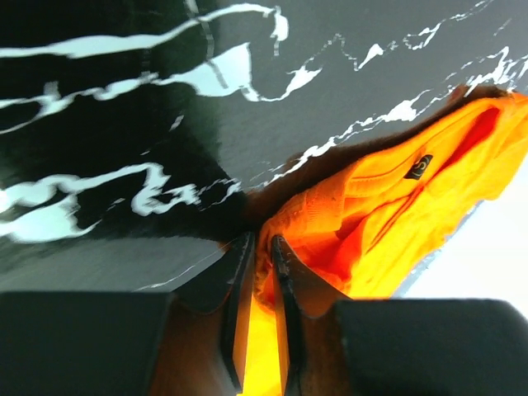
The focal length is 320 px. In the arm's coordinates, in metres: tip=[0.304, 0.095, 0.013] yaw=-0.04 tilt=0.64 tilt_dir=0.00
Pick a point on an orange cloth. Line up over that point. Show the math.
Orange cloth: at (361, 227)
Going straight down, the gripper lands at: (259, 241)
Error right in the image ≈ 0.074 m
Error up in the image ≈ -0.037 m (measured parallel to the ground, though from here the point appears above the landing spot)
Image right, in the arm's axes = (cos(yaw), sin(yaw)) = (cos(-0.04), sin(-0.04)) = (0.999, -0.040)
Image up, in the arm's axes = (-sin(yaw), cos(yaw)) = (0.040, 0.999)
Move = error right × image right + error up × image up = 0.074 × (0.999, -0.040) + (-0.037) × (0.040, 0.999) = (0.072, -0.040) m
New position = tip + move = (0.304, 0.095) + (0.072, -0.040) = (0.376, 0.055) m
Length of the move = √(0.072² + (-0.040)²) = 0.082 m
Lined up before the move (within 0.02 m)? 0.082 ≥ 0.02, so no
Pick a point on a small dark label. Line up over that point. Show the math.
Small dark label: at (418, 168)
Going straight down, the gripper lands at: (259, 241)
Error right in the image ≈ 0.119 m
Error up in the image ≈ -0.012 m (measured parallel to the ground, though from here the point appears above the landing spot)
Image right, in the arm's axes = (cos(yaw), sin(yaw)) = (cos(-0.04), sin(-0.04)) = (0.999, -0.040)
Image up, in the arm's axes = (-sin(yaw), cos(yaw)) = (0.040, 0.999)
Move = error right × image right + error up × image up = 0.119 × (0.999, -0.040) + (-0.012) × (0.040, 0.999) = (0.118, -0.017) m
New position = tip + move = (0.304, 0.095) + (0.118, -0.017) = (0.422, 0.078) m
Length of the move = √(0.118² + (-0.017)²) = 0.119 m
Lined up before the move (within 0.02 m)? 0.119 ≥ 0.02, so no
